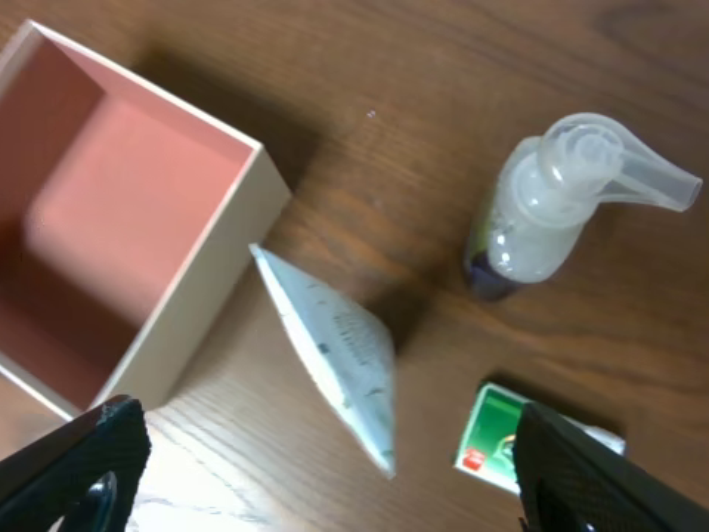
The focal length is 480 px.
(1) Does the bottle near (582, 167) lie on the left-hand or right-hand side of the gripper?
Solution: right
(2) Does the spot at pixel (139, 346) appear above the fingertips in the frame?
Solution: yes
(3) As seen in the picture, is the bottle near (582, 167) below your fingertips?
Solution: no
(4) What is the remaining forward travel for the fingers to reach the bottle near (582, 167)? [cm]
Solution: 10.8
